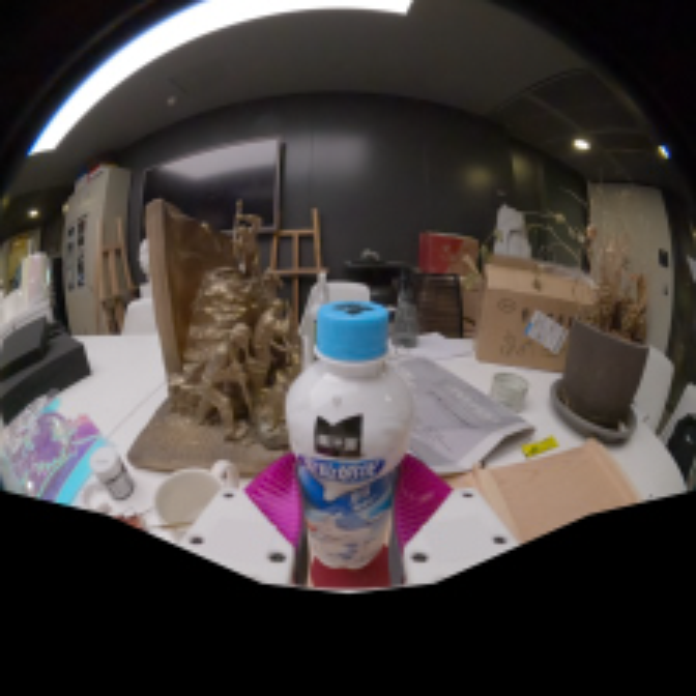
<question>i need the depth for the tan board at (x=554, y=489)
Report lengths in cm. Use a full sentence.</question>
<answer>In this image, the depth of the tan board at (x=554, y=489) is roughly 26 cm.</answer>
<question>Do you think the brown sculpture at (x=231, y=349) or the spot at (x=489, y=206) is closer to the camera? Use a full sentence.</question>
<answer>For the brown sculpture at (x=231, y=349) versus the spot at (x=489, y=206), closer to the camera is the brown sculpture at (x=231, y=349).</answer>
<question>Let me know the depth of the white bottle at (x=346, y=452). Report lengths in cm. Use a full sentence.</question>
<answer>The white bottle at (x=346, y=452) lies at roughly 9 cm from the camera.</answer>
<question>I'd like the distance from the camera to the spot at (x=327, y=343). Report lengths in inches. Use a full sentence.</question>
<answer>The spot at (x=327, y=343) lies at roughly 4 in from the camera.</answer>
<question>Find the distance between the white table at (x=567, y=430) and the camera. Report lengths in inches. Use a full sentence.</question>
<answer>Looking through the camera, the white table at (x=567, y=430) is about 15 in away.</answer>
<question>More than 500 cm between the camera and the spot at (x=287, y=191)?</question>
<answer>no</answer>
